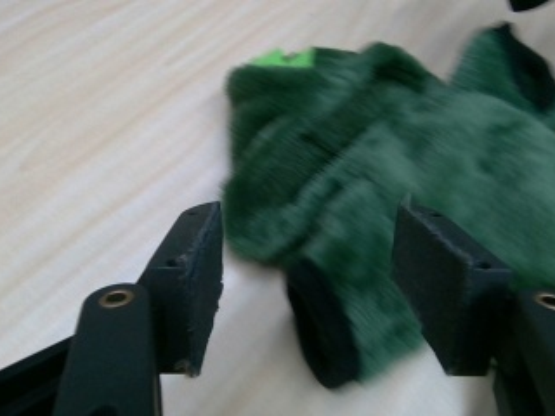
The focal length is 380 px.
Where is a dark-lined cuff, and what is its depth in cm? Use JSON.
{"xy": [323, 333], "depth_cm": 13.5}
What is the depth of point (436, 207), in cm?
14.7
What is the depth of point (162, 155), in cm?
19.7
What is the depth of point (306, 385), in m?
0.152
